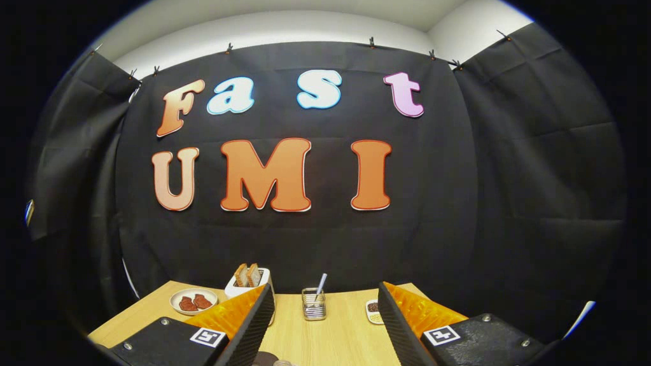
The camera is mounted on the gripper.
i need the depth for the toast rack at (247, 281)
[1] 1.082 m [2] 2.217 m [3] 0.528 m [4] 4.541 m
[3]
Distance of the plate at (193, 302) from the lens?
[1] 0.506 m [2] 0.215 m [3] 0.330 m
[1]
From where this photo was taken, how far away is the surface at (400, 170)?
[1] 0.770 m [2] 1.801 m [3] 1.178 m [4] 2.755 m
[1]
